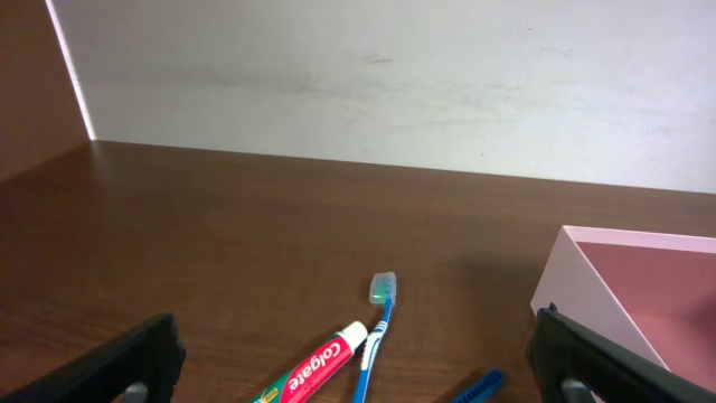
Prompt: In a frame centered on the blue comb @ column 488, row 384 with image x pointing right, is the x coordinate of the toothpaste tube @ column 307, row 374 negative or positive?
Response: negative

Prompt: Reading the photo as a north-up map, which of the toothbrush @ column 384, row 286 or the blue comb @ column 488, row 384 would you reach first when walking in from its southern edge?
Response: the blue comb

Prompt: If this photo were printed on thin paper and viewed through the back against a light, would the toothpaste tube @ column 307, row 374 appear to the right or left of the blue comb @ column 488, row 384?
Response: right

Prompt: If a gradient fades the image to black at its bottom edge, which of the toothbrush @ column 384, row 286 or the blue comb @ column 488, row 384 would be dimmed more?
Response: the blue comb

